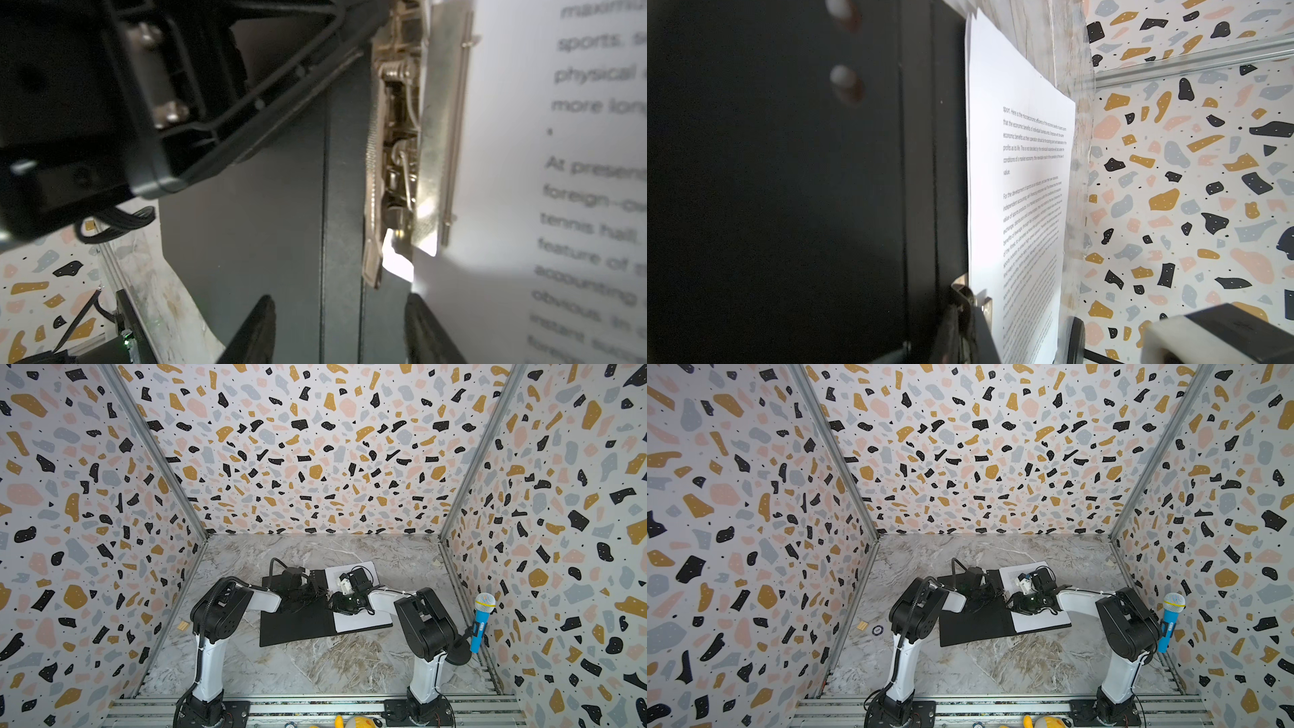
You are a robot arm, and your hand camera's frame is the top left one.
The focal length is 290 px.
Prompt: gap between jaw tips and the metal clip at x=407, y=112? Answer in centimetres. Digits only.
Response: 6.4

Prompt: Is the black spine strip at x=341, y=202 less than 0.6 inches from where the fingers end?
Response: no

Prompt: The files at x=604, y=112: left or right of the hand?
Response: right

